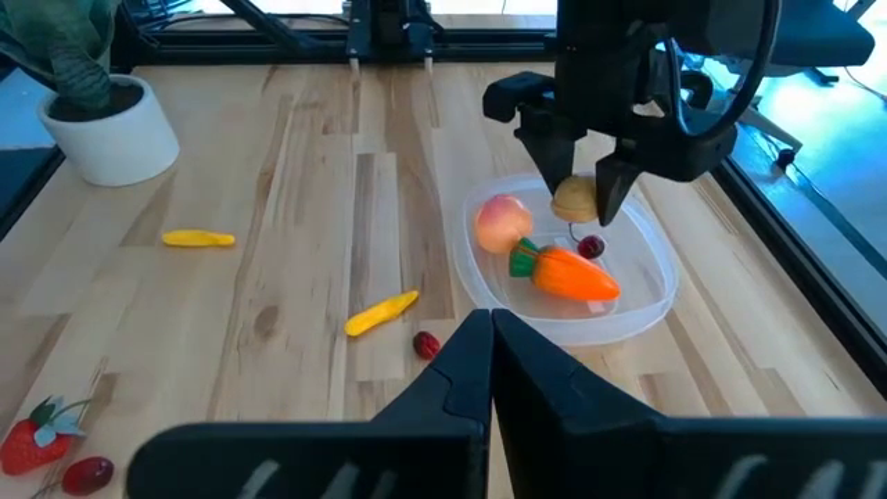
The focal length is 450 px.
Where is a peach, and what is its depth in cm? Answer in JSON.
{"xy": [503, 219], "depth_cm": 40.1}
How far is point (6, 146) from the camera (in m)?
0.485
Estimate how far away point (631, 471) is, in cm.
4.0
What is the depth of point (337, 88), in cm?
60.8
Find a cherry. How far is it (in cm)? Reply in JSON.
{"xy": [88, 476], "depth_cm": 26.7}
